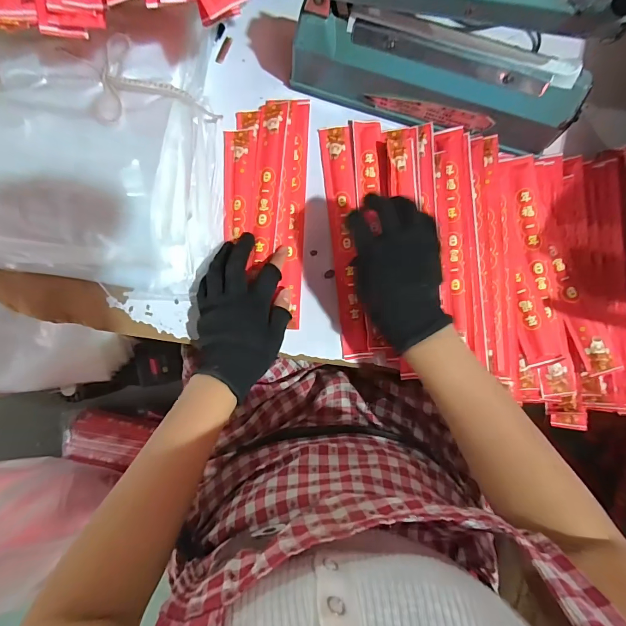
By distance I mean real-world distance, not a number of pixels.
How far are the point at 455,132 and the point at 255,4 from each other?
29.3cm

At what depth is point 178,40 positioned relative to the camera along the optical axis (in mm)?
373

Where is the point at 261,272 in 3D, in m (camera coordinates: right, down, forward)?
(-0.056, -0.045, 0.392)

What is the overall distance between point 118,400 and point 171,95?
2.394ft

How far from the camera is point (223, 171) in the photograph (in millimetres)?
427

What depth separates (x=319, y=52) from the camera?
37.0 centimetres

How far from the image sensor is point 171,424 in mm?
333

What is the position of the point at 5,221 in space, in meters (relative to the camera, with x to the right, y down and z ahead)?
(-0.315, -0.093, 0.364)

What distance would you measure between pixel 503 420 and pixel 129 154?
1.430 feet

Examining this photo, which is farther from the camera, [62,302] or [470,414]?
[62,302]

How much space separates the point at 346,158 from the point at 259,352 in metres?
0.250

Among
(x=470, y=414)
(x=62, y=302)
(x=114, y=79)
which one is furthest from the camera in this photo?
(x=62, y=302)

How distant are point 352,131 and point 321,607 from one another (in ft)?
1.453

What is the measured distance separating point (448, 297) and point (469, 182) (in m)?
0.134

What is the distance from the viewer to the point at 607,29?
28.7cm

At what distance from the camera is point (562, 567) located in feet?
0.710

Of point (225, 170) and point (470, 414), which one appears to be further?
point (225, 170)

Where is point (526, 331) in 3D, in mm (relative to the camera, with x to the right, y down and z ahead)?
(237, 20, 395)

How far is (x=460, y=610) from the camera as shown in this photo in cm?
18.5

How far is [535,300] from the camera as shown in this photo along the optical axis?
39.5 cm

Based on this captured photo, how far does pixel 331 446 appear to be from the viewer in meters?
0.368

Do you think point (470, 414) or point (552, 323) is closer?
point (470, 414)

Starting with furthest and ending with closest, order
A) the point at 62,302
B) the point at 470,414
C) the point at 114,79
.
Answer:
1. the point at 62,302
2. the point at 114,79
3. the point at 470,414
